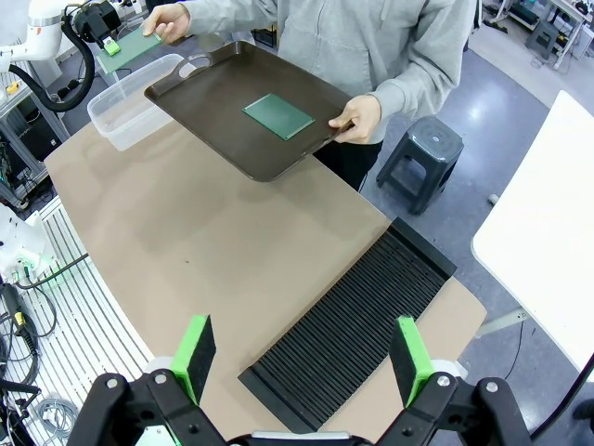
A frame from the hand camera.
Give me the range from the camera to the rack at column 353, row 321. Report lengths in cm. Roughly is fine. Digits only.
65
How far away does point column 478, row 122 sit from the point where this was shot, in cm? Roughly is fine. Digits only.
215
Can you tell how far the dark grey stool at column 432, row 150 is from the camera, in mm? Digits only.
1492
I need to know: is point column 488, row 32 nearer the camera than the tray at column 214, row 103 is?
nope
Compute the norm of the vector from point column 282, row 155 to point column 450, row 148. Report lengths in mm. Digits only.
1243
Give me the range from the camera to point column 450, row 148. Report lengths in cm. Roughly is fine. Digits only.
150
